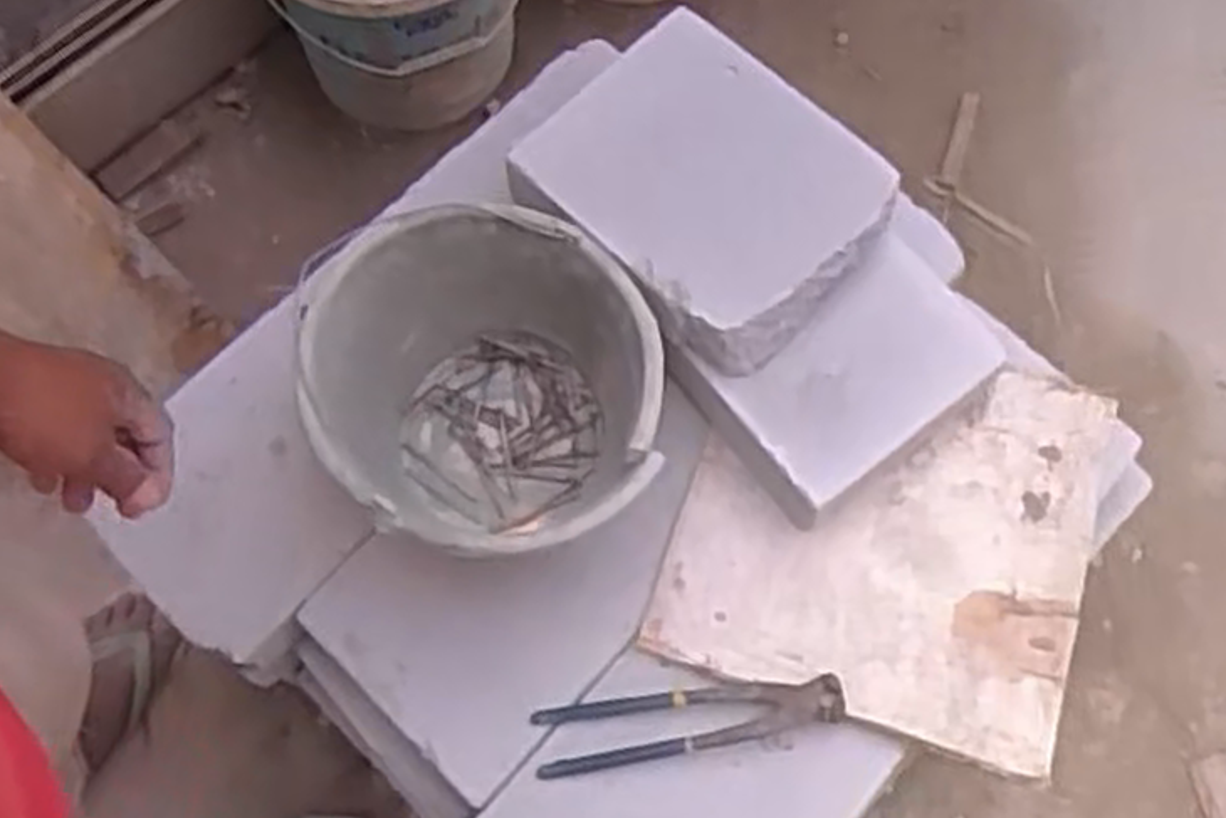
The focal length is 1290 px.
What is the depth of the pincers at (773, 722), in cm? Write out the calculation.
Edges: (540, 765), (844, 708)
Physical size: about 22.3 cm
Size in the image = sqrt((844 - 540)^2 + (765 - 708)^2) = 309 px
Distance = focal length * physical size / size in the image = 1290 * 22.3 / 309 = 93.1 cm
